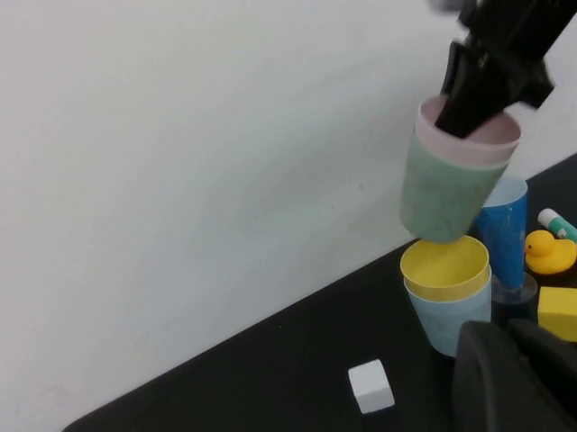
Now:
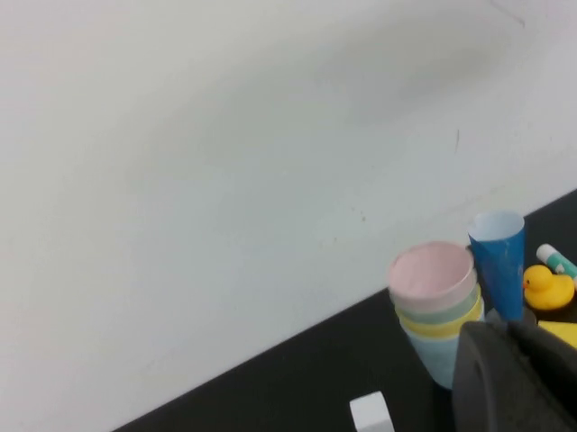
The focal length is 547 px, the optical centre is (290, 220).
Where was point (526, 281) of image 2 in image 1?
[528, 246]
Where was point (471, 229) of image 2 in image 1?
hidden
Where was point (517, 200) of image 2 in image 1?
[520, 163]
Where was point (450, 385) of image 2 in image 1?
[451, 354]
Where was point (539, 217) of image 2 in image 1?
[541, 181]
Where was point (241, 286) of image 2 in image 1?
[238, 255]
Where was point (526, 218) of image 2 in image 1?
[528, 182]
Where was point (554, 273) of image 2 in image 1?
[556, 237]
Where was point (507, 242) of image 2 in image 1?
[509, 208]
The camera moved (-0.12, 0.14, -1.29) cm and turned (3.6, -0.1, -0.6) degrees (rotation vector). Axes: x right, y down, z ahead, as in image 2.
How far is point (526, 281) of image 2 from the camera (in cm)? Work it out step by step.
Match in image 1: (528, 246)
Lens distortion: small
With the camera's turn undone = (528, 246) rotated by (-3.6, 0.1, 0.6) degrees = (530, 283)
Disparity in x = 530 - 526 = 4 px, too small to triangulate
Depth: about 62.7 cm
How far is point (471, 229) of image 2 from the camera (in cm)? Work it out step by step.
Match in image 1: hidden, so can't triangulate
Depth: about 57.5 cm
